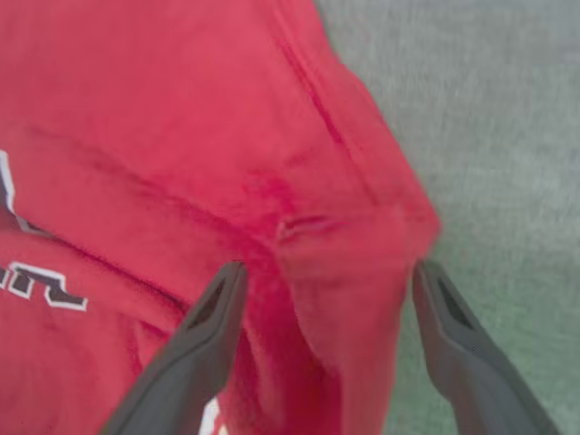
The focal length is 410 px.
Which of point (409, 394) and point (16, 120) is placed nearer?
point (409, 394)

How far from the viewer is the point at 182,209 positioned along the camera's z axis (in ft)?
0.541

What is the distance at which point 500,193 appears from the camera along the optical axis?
136 mm

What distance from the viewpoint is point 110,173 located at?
17.5 centimetres

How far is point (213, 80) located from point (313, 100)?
0.144 ft

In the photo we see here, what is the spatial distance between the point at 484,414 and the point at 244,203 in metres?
0.109

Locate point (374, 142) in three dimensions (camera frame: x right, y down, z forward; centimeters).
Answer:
(2.9, -2.6, 14.0)

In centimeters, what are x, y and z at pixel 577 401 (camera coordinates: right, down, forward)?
(9.3, 6.0, 12.7)

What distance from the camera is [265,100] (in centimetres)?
15.6

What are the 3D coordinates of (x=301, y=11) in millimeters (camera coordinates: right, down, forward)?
(5, -80, 155)

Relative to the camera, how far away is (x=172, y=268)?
158 mm

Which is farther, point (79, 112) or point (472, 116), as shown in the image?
point (79, 112)

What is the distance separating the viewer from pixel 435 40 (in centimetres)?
14.9

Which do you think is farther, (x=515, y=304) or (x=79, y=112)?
(x=79, y=112)

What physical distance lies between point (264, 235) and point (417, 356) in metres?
0.068

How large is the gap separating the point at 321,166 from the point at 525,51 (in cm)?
8.5

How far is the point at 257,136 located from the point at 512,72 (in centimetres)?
9.5

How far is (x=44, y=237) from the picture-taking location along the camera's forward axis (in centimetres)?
17.7

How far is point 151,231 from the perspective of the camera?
0.164 metres

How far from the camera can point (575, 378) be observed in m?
0.127

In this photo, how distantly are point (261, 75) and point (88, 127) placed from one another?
0.274 feet
